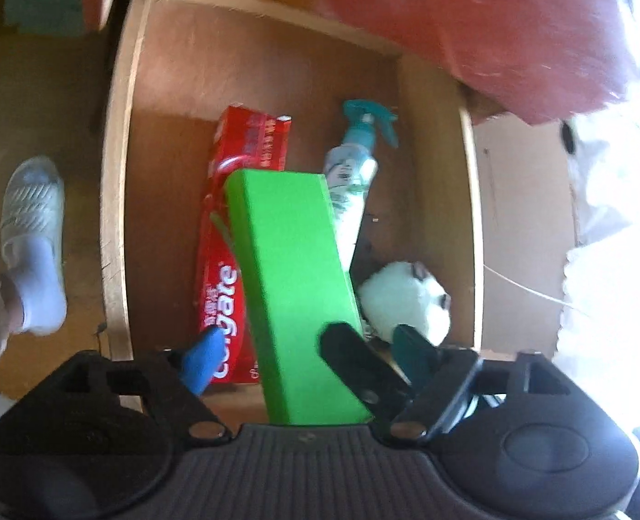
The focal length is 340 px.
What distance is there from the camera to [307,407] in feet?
0.61

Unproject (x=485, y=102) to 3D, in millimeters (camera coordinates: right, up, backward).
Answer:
(174, 164, -301)

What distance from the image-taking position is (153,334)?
0.24 m

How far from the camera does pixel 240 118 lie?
9.73 inches

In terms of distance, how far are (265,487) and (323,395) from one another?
0.15 m

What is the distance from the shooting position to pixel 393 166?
366 millimetres

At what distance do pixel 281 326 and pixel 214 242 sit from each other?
0.09m

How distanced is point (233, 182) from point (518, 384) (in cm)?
20.5

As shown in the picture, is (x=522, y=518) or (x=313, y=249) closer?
(x=522, y=518)

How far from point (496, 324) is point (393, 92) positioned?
0.61m

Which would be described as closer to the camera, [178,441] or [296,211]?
[178,441]

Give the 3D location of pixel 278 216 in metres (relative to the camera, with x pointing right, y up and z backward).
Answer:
(-0.027, 0.028, -0.221)

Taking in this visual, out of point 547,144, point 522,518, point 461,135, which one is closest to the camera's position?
point 522,518

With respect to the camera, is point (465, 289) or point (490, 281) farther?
point (490, 281)

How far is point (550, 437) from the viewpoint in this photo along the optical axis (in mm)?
53

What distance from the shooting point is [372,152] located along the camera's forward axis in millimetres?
352

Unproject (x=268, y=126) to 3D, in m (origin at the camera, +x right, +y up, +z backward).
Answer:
(-0.041, 0.106, -0.257)

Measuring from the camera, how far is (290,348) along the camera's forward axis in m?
0.20

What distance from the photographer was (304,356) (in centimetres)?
19.8

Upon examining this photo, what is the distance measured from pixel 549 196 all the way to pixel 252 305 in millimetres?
691

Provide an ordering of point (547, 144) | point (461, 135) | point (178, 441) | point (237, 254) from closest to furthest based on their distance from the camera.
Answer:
point (178, 441)
point (237, 254)
point (461, 135)
point (547, 144)

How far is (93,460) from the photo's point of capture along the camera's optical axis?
0.151ft

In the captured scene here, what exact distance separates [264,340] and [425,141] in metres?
0.29
